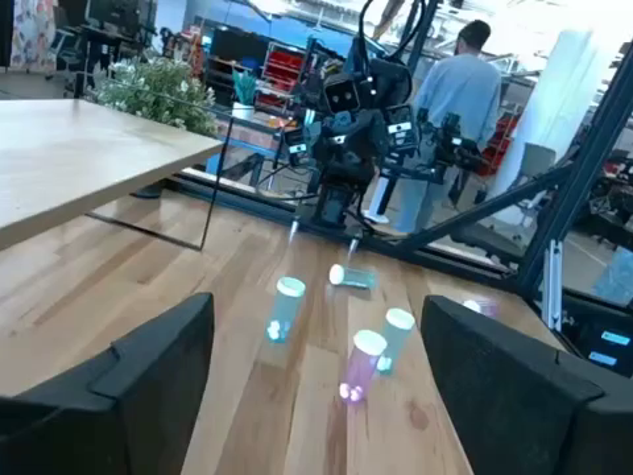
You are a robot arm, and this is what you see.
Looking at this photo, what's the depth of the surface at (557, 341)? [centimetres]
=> 64.3
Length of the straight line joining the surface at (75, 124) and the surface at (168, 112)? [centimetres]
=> 23.0
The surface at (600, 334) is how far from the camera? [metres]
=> 0.774
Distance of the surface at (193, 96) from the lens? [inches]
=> 24.8
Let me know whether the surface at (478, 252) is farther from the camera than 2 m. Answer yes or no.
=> No.
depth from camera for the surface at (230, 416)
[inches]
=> 12.6
